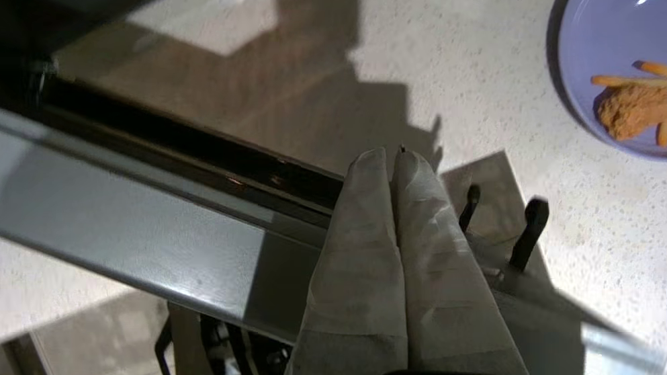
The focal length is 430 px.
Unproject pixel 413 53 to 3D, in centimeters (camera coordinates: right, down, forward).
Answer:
(6.9, -11.6, 37.2)

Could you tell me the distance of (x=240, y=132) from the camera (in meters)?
0.392

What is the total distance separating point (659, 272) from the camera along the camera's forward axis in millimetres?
389

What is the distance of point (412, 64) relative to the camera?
14.67 inches

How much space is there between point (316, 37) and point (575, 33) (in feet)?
0.714

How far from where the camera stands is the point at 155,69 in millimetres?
386

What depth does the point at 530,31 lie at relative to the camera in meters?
0.362

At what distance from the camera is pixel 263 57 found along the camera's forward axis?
0.384m

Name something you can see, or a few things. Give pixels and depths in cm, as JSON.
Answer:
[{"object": "lilac plate", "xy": [639, 19], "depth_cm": 35.2}]

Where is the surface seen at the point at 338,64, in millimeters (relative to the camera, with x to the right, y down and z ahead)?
(5, -108, 379)

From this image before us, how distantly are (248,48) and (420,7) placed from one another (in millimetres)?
153

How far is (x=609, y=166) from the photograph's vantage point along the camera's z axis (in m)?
0.380

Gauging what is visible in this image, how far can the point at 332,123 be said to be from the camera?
0.385m

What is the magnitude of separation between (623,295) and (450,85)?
256 millimetres

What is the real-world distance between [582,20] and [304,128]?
250 millimetres
